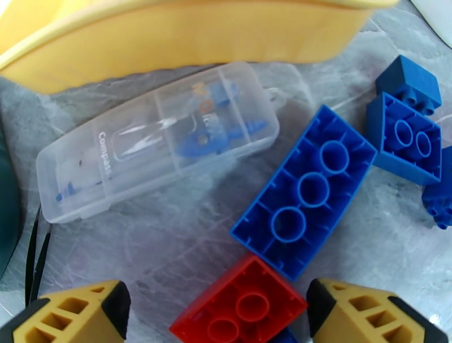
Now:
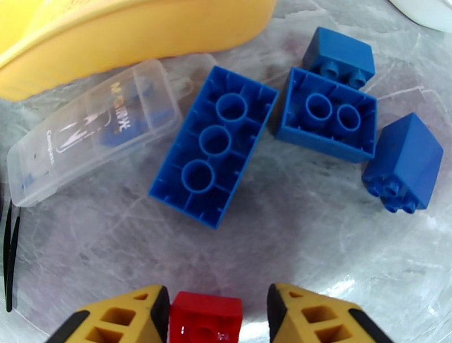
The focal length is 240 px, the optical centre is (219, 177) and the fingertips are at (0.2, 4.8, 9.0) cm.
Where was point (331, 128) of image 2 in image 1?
[409, 152]
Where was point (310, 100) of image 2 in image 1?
[397, 126]
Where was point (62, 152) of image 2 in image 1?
[124, 161]
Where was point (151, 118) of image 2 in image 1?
[246, 129]
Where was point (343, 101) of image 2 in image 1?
[416, 127]
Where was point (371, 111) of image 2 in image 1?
[437, 138]
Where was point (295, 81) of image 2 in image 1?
[386, 107]
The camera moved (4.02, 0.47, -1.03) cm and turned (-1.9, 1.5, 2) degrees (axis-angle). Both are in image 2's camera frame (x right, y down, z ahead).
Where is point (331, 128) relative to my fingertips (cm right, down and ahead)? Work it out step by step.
In image 1: (409, 152)
Lens distortion: too large to triangulate
Depth ≈ 10.0 cm
Right of the camera ≈ 5.2 cm
Down from the camera ≈ -2.3 cm
Offset = (right, down, depth) - fingertips = (5.2, -2.3, 10.0) - (0.2, 4.8, 9.0) = (5.0, -7.1, 1.0) cm
Is that point where the fingertips would close? no
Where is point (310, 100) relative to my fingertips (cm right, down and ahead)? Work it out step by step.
In image 1: (397, 126)
Lens distortion: too large to triangulate
Depth ≈ 9.8 cm
Right of the camera ≈ 4.1 cm
Down from the camera ≈ -3.5 cm
Offset = (right, down, depth) - fingertips = (4.1, -3.5, 9.8) - (0.2, 4.8, 9.0) = (3.9, -8.3, 0.8) cm
Is that point where the fingertips would close? no
